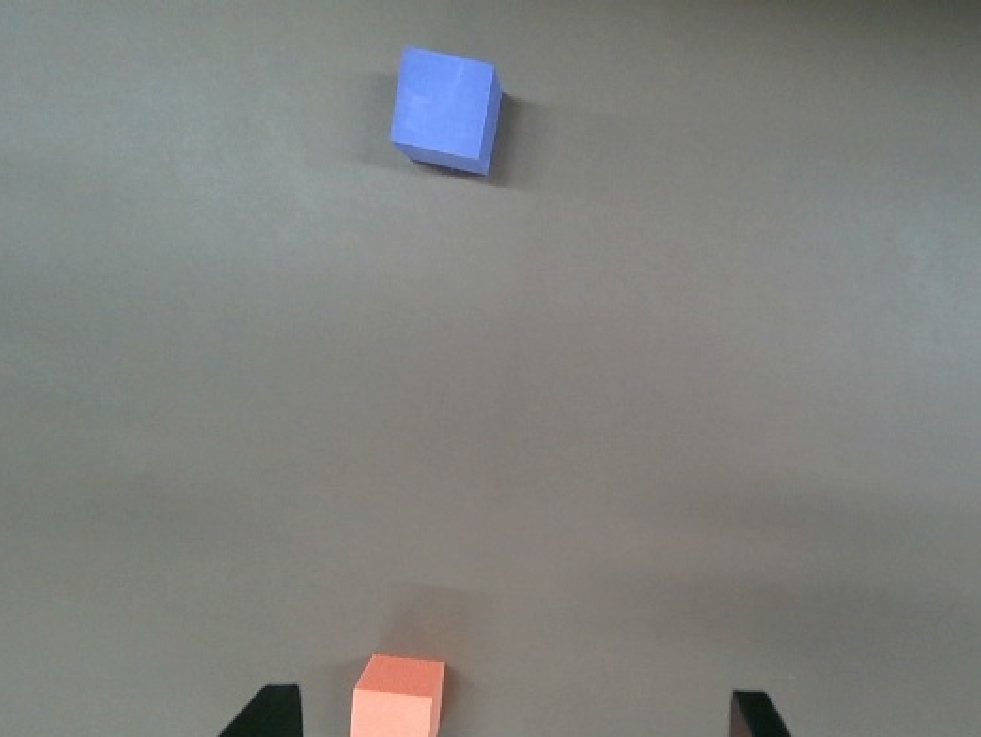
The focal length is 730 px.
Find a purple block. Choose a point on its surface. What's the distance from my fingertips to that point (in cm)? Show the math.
Where the fingertips would meet: pixel (522, 704), depth ≈ 16.4 cm
Purple block: pixel (446, 108), depth ≈ 47.3 cm
Forward = object depth − fingertip depth = 47.3 − 16.4 = 30.9 cm
Right of the fingertips ≈ -7.0 cm
Down from the fingertips ≈ -27.6 cm
Distance = √(forward² + right² + down²) = √(30.9² + (-7.0)² + (-27.6)²) = 42.0 cm
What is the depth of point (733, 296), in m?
0.554
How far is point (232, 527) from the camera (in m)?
0.581
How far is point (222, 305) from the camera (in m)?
0.549
